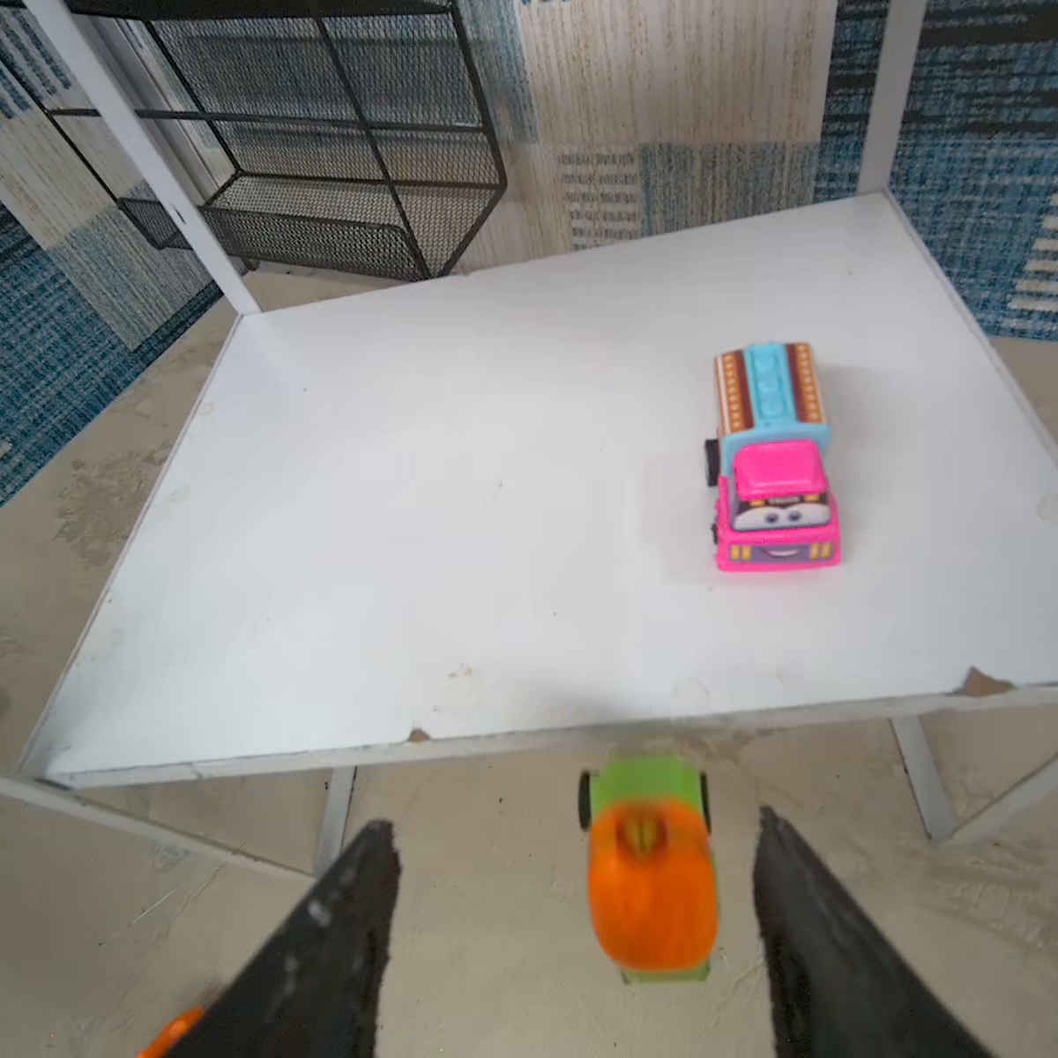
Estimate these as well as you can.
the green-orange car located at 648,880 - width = 0.028m
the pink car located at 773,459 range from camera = 0.139m
